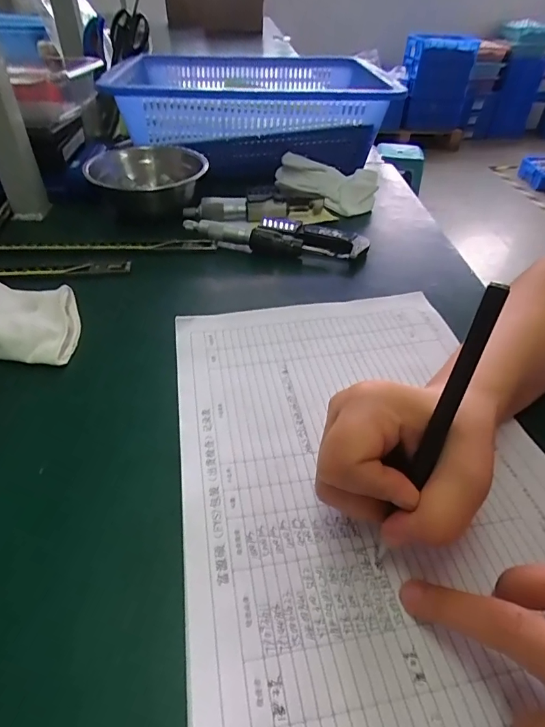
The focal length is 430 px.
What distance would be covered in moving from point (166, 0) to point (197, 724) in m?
2.07

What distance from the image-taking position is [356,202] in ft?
1.64

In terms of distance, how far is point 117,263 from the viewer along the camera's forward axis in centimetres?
39.9

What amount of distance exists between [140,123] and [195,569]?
46.7 cm

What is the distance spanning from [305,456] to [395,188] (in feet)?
1.39

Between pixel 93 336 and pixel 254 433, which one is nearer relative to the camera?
pixel 254 433

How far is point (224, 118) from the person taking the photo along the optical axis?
479 millimetres

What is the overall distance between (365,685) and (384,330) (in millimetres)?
230

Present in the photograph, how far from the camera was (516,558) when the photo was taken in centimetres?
21.4

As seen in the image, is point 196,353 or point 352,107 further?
point 352,107

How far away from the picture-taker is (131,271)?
392mm

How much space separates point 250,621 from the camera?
0.626 ft

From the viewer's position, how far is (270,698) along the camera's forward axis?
17.0 centimetres

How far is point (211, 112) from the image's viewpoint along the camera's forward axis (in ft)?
1.55

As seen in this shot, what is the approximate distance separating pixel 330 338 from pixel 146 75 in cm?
52.5

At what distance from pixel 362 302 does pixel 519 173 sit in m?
2.65

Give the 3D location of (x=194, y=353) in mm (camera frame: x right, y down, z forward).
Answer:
(-57, -7, 315)

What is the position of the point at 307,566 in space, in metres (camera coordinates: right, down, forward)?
(0.017, 0.099, 0.209)

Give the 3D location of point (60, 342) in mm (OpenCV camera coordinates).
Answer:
(-154, -15, 313)

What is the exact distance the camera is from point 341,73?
0.62 meters

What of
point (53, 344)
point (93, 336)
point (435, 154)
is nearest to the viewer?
point (53, 344)

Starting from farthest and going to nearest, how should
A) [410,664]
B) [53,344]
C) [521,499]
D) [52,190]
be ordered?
1. [52,190]
2. [53,344]
3. [521,499]
4. [410,664]

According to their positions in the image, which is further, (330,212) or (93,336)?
(330,212)
